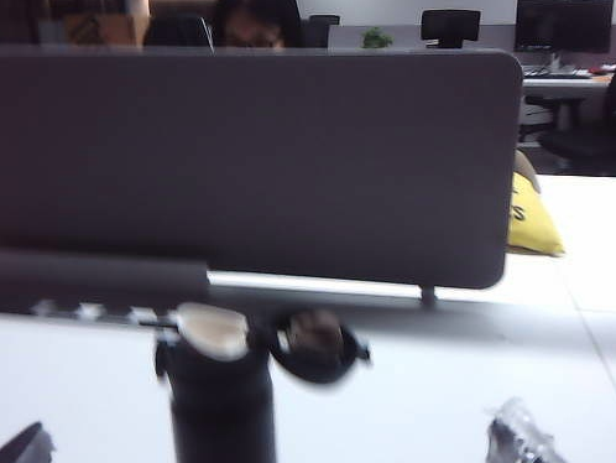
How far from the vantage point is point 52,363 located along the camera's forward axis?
68.6 cm

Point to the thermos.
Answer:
(222, 427)

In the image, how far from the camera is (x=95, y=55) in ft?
2.53

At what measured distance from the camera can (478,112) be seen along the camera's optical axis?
2.279 ft

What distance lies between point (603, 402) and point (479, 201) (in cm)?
27.2

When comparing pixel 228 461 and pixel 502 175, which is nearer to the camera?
pixel 228 461

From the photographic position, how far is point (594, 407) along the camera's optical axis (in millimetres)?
594

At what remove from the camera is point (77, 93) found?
79.8 centimetres

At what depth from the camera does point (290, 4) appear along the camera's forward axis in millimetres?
1324

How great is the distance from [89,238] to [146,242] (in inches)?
3.72

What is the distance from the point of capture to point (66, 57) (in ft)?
2.57

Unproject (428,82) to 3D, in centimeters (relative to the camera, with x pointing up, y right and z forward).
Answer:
(18.7, 15.1, 69.4)

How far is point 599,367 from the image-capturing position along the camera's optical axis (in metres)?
0.66

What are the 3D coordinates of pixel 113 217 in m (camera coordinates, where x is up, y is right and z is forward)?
(0.022, -0.294, 0.859)

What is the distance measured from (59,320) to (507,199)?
61.9cm

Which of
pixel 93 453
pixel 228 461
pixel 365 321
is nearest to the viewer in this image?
pixel 228 461

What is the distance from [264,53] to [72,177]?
35.2 cm

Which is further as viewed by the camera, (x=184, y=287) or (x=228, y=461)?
(x=184, y=287)
